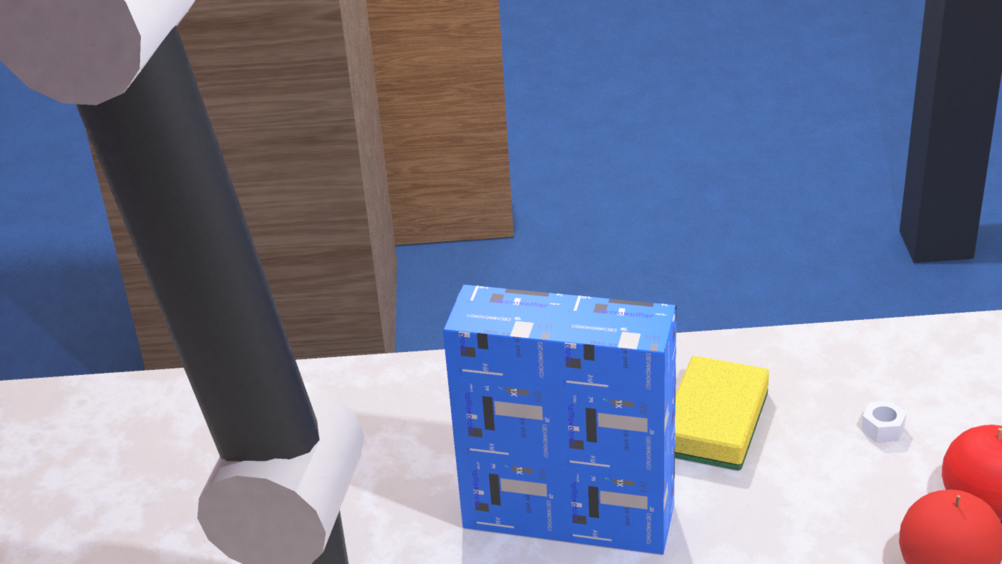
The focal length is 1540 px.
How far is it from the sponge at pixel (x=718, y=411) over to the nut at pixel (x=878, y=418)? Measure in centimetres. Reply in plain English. Around 14.0 cm, point to point.
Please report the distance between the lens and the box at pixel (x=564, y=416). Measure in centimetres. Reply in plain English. 114.8 cm or so.
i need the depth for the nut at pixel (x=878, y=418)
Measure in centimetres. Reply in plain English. The nut at pixel (x=878, y=418) sits about 131.9 cm away.
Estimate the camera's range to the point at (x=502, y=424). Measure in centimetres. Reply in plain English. About 116.8 cm from the camera.
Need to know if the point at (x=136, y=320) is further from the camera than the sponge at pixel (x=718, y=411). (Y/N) Y
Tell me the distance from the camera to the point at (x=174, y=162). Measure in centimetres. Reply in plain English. The camera is 88.0 cm from the point at (x=174, y=162).
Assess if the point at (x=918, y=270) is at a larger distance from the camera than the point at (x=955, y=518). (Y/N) Y
